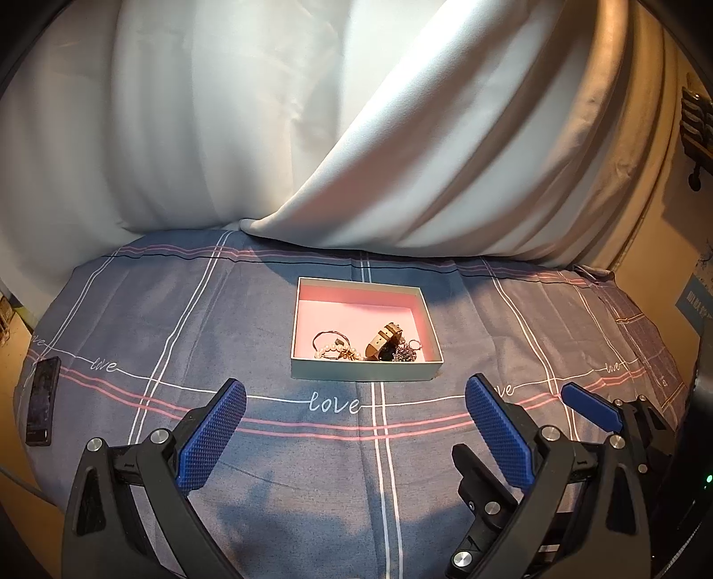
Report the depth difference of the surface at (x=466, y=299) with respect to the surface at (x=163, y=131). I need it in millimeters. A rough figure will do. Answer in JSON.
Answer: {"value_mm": 204}
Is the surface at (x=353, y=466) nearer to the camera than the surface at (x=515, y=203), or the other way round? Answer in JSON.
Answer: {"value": "surface at (x=353, y=466)"}
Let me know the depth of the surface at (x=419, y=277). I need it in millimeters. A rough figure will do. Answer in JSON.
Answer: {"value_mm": 538}
